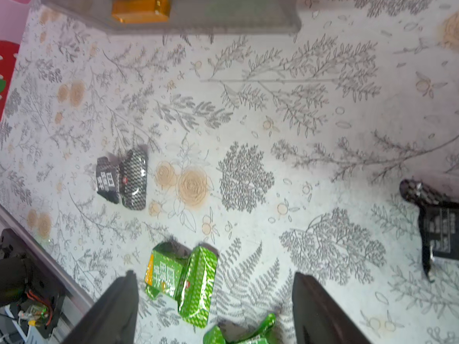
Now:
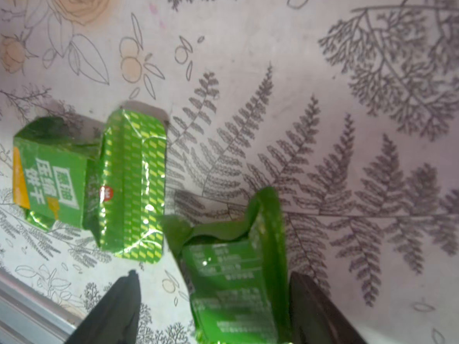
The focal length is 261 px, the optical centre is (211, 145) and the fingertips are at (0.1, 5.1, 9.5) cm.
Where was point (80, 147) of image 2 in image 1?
[179, 259]
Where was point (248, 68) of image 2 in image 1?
[253, 240]
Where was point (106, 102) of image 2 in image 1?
[192, 240]
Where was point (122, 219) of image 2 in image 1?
[190, 299]
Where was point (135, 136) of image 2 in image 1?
[203, 259]
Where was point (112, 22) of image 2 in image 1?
[201, 208]
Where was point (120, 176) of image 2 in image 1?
[194, 277]
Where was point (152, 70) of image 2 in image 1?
[215, 231]
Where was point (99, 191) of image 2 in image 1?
[184, 282]
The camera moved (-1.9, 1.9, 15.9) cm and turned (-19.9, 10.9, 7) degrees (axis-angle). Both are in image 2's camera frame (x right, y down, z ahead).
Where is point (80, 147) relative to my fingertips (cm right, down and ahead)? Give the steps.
Same point in image 1: (179, 259)
Lens distortion: small, but non-square pixels can throw off triangulation
Depth by eye ≈ 11.6 cm
Right of the camera = (x − centre x) × depth ÷ focal length = (80 − 211) × 11.6 ÷ 261 = -5.8 cm
Down from the camera = (y − centre y) × depth ÷ focal length = (147 − 145) × 11.6 ÷ 261 = 0.1 cm
Offset = (right, down, depth) − fingertips = (-5.8, 0.1, 11.6) − (0.1, 5.1, 9.5) = (-5.9, -5.0, 2.1) cm
Between the fingers? no
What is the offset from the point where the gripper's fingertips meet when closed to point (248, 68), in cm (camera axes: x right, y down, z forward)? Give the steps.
Same point in image 1: (253, 240)
Lens distortion: small, but non-square pixels can throw off triangulation
Depth by eye ≈ 9.6 cm
Right of the camera ≈ 1.4 cm
Down from the camera ≈ -2.6 cm
Offset = (right, down, depth) − fingertips = (1.4, -2.6, 9.6) − (0.1, 5.1, 9.5) = (1.3, -7.7, 0.1) cm
Between the fingers? no
